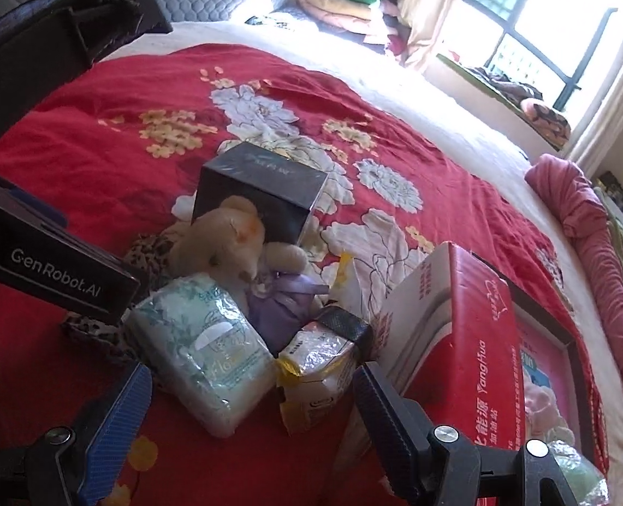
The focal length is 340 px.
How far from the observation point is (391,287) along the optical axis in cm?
28.3

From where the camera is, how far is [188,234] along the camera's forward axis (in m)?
0.192

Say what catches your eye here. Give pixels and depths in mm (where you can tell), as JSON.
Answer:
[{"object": "pack", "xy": [206, 344], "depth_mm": 152}, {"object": "curtained window", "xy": [519, 13]}]

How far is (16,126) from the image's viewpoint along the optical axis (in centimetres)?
22.1

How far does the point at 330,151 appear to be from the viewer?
0.431 m

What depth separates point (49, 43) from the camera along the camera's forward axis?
5.8cm

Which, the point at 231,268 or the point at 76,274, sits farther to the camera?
the point at 231,268

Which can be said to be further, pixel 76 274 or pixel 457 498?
pixel 76 274

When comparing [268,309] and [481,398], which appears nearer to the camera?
[481,398]

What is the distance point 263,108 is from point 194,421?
1.448 feet

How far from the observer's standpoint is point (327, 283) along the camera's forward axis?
256 mm

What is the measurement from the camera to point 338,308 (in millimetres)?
198

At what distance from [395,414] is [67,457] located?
0.087 m

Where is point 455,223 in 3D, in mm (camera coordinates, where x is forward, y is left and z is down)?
(452, -207, -44)

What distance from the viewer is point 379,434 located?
8.8cm

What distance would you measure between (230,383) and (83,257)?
92 mm

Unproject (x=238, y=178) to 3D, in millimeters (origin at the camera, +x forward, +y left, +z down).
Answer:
(202, 44, -46)
